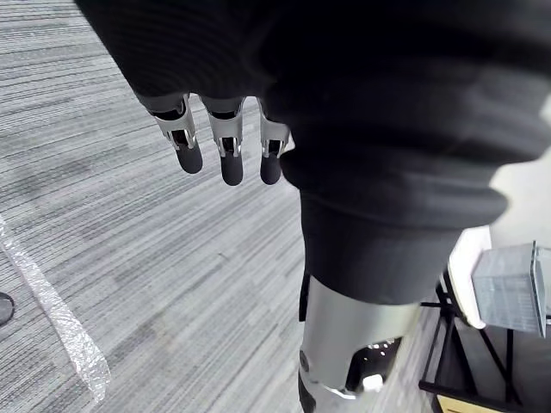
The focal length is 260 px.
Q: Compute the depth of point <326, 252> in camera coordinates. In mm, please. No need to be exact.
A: It's about 60 millimeters away.
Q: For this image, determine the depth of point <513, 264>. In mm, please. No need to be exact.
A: I'd estimate 1049 millimeters.
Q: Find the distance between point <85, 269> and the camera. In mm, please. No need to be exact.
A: 543 millimeters from the camera.
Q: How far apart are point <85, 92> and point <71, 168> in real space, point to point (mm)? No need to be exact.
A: Looks like 185 millimeters.
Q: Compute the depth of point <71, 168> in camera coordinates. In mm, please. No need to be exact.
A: Close to 557 millimeters.
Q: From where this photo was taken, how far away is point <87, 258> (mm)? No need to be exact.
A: That's 548 millimeters.
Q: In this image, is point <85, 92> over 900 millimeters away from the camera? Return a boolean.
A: false
